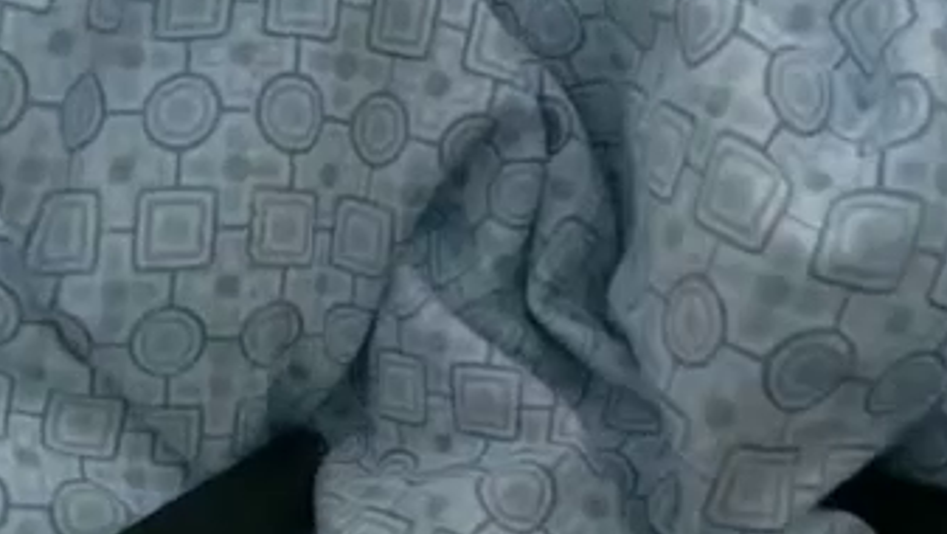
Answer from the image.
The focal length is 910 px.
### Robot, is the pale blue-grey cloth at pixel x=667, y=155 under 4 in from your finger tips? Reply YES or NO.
YES

